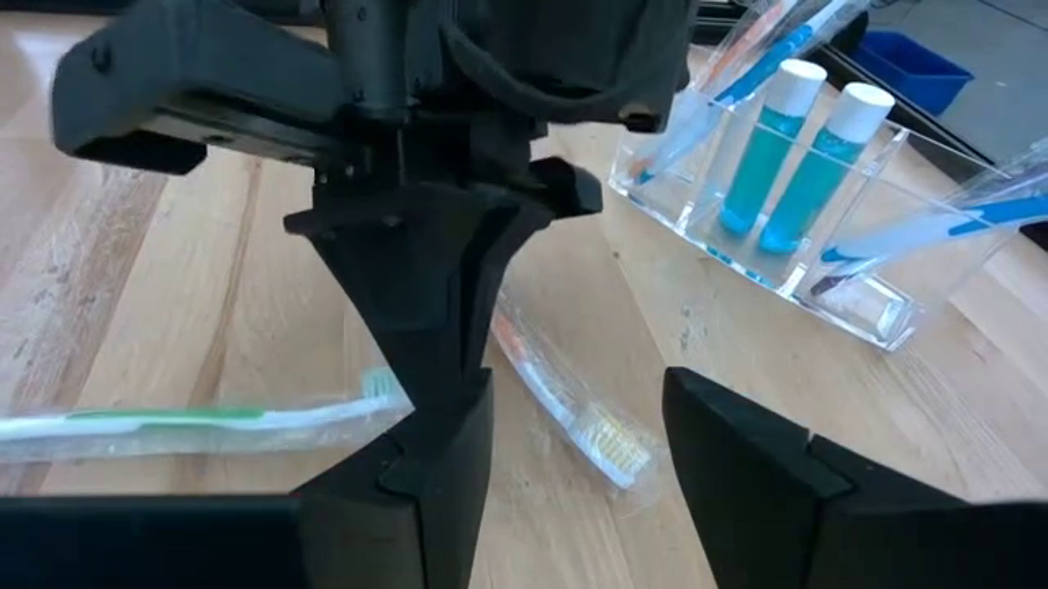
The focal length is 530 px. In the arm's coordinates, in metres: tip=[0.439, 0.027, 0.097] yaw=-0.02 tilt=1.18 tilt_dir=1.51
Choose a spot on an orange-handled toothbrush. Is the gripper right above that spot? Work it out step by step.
Orange-handled toothbrush: pixel (564, 401)
Where the gripper would land: (534, 568)
Gap right in the image ≈ 0.013 m
Gap up in the image ≈ 0.065 m
Image right, in the arm's axes = (cos(yaw), sin(yaw)) = (cos(-0.02), sin(-0.02)) = (1.000, -0.020)
Image up, in the arm's axes = (-sin(yaw), cos(yaw)) = (0.020, 1.000)
Move = gap right * image right + gap up * image up = 0.013 * (1.000, -0.020) + 0.065 * (0.020, 1.000) = (0.014, 0.065) m
Goal = tip + move = (0.439, 0.027) + (0.014, 0.065) = (0.453, 0.092) m
Distance to move = sqrt(0.014^2 + 0.065^2) = 0.066 m
Lined up (within 0.02 m)? 0.066 >= 0.02, so no
